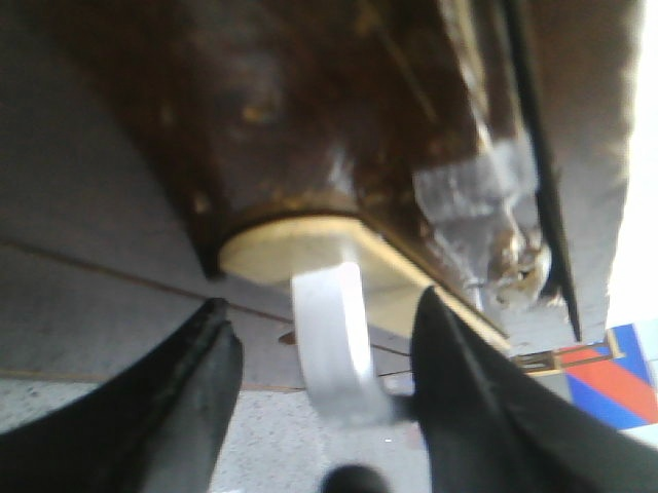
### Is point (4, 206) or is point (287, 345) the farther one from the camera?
point (287, 345)

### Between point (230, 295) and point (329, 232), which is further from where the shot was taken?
point (230, 295)

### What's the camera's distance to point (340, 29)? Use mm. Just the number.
62

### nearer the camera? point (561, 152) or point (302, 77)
point (302, 77)

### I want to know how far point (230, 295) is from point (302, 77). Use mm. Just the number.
74

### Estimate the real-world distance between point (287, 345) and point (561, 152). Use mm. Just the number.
133

